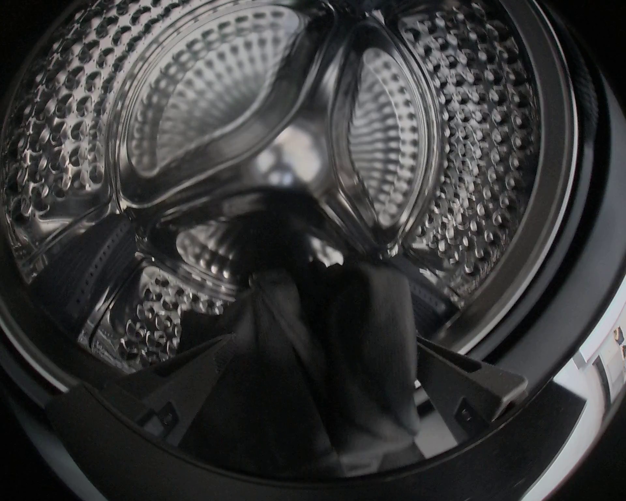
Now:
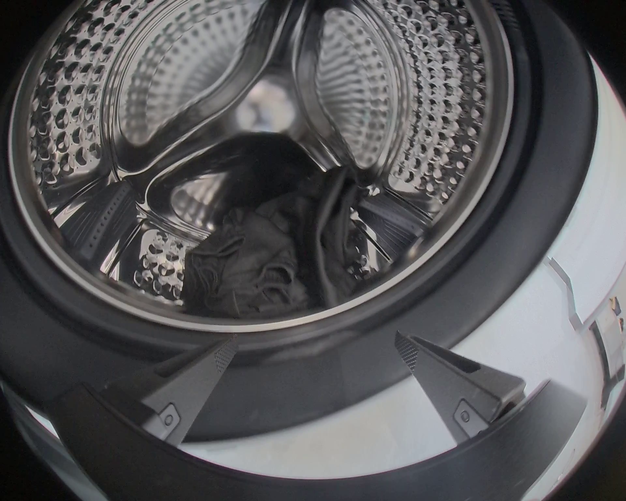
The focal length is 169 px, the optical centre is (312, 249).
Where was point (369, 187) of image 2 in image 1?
[388, 245]
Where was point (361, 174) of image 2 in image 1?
[382, 233]
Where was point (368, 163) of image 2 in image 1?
[389, 221]
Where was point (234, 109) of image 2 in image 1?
[257, 154]
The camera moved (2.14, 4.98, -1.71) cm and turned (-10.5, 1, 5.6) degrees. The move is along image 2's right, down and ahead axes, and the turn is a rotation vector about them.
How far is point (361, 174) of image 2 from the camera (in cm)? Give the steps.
In image 1: (382, 233)
Lens distortion: too large to triangulate
Estimated depth ~ 31.4 cm
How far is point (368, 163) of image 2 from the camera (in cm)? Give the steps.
In image 1: (389, 221)
Lens distortion: too large to triangulate
Estimated depth ~ 30.5 cm
